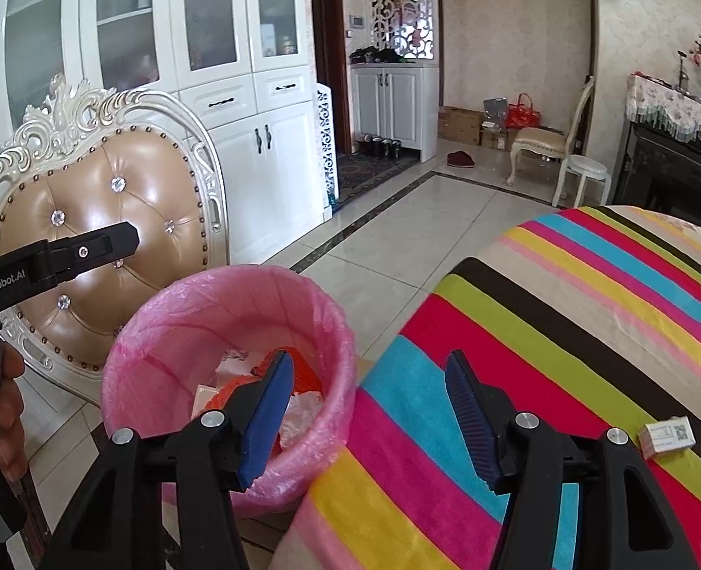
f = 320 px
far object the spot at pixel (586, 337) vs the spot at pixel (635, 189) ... spot at pixel (635, 189)
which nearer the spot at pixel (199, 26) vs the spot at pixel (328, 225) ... spot at pixel (199, 26)
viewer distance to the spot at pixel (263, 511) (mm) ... 189
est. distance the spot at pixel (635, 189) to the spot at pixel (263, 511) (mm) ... 2606
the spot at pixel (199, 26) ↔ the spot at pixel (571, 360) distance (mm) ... 1550
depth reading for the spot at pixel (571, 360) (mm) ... 253
